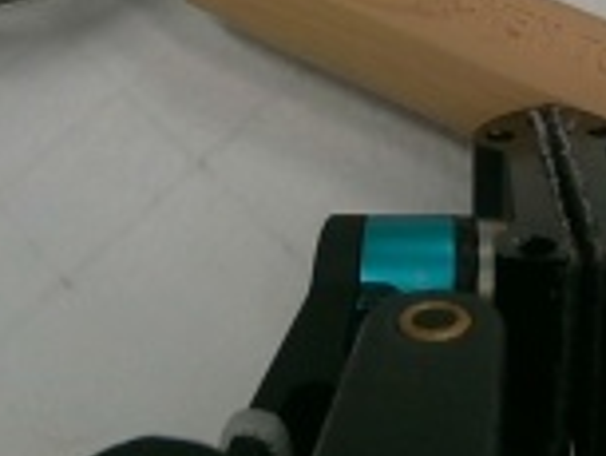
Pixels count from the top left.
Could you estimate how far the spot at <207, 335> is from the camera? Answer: 11.5 cm, roughly.
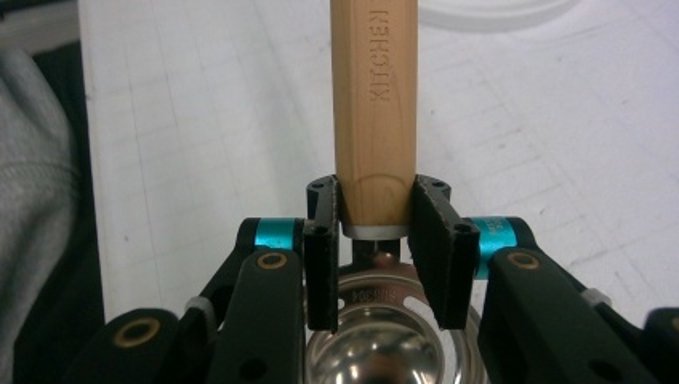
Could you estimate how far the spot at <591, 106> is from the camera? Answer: 21.0 cm, roughly.
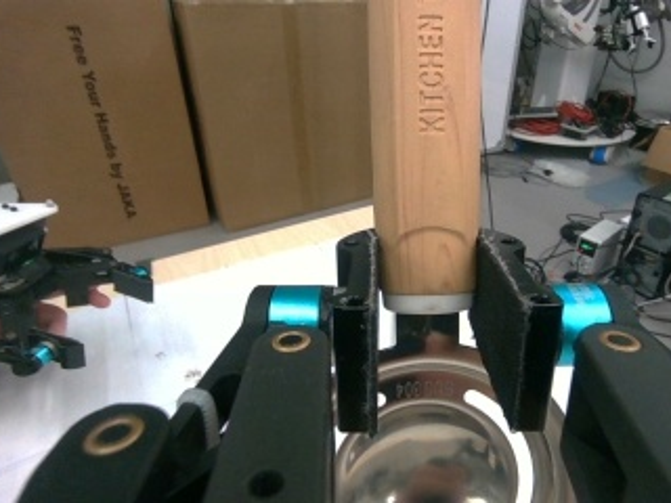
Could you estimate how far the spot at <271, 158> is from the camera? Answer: 196.2 cm, roughly.
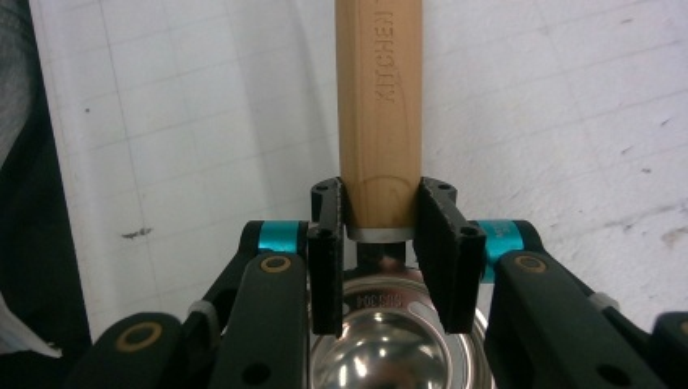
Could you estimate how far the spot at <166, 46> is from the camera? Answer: 13.6 cm, roughly.
